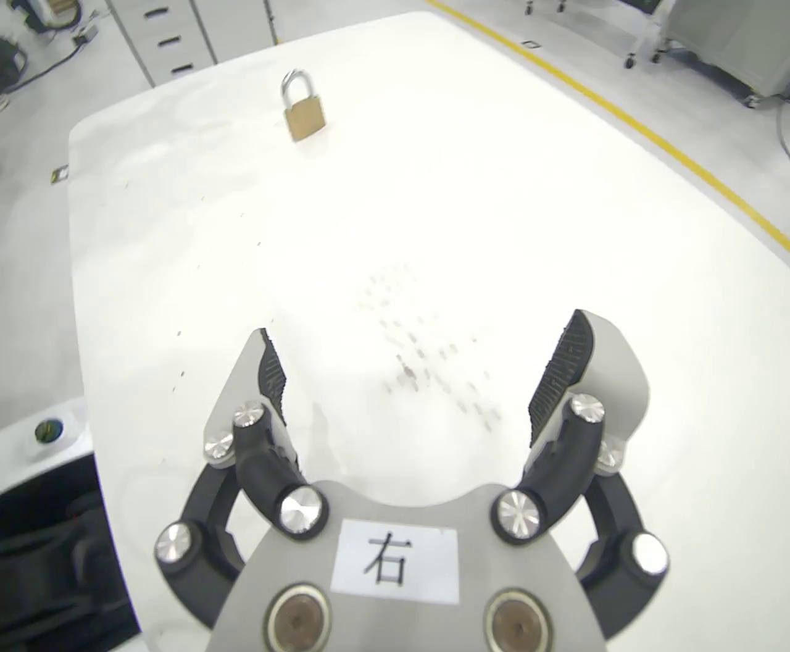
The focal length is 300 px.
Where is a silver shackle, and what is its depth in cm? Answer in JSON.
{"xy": [294, 73], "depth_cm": 28.7}
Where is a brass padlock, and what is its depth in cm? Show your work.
Location: (303, 116)
Edges: (285, 109), (319, 97)
Size in the image = √((319 - 285)² + (109 - 97)²) = 36 px
True size ≈ 4.0 cm
Distance from the camera = focal length · true size / size in the image = 300 · 4.0 / 36 = 33.3 cm
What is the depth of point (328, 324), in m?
0.22
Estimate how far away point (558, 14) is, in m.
2.32
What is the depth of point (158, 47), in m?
1.42
